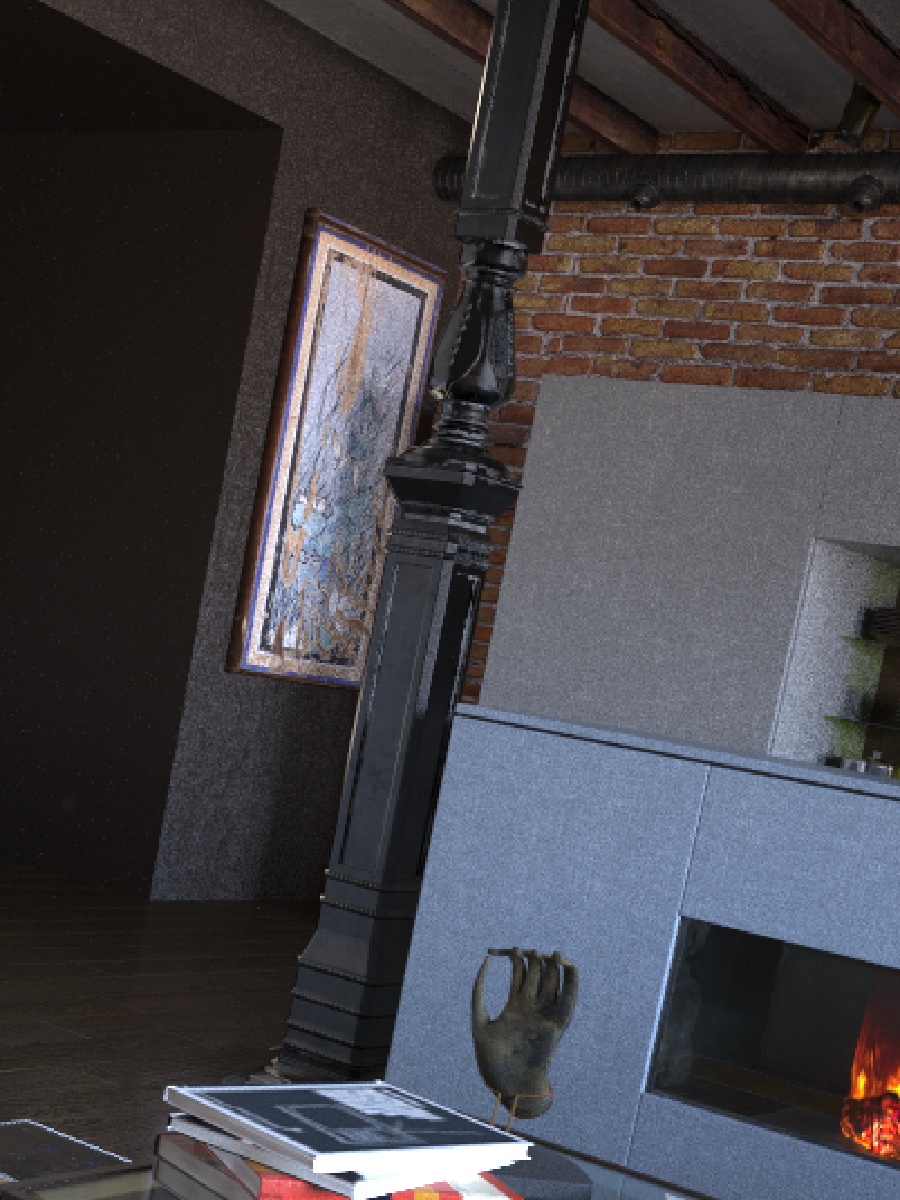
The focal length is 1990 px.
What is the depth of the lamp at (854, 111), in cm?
551.1
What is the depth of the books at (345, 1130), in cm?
173.5
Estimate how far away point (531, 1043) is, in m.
2.07
